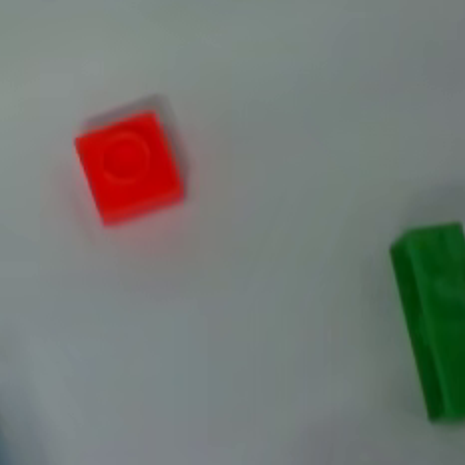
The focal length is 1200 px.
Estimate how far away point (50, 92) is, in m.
0.226
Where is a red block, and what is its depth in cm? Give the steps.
Pixel: (128, 158)
Opposite edges: (115, 124), (146, 213)
Apparent span = √((146 − 115)² + (213 − 124)²) = 94 px
Physical span ≈ 1.7 cm
Distance = focal length × physical span / apparent span = 1200 × 1.7 / 94 = 21.7 cm
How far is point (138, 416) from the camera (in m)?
0.211
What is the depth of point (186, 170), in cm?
22.0
